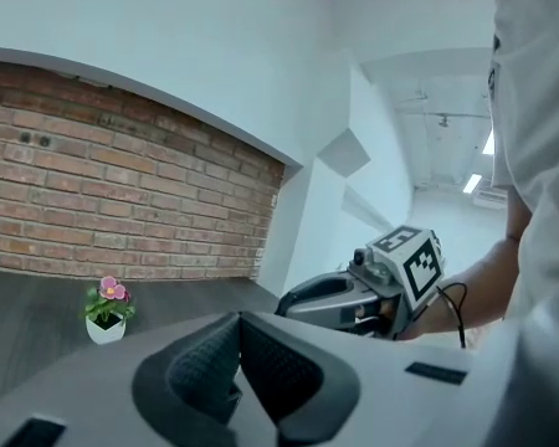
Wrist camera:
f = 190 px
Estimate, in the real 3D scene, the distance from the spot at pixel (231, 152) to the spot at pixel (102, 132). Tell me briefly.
They're about 51.6 centimeters apart.
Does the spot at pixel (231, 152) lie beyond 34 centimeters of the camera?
Yes.
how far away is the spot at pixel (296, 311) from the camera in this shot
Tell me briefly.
I'd say 19.5 centimeters.
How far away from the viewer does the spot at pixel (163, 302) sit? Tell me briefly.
Around 50.9 centimeters.
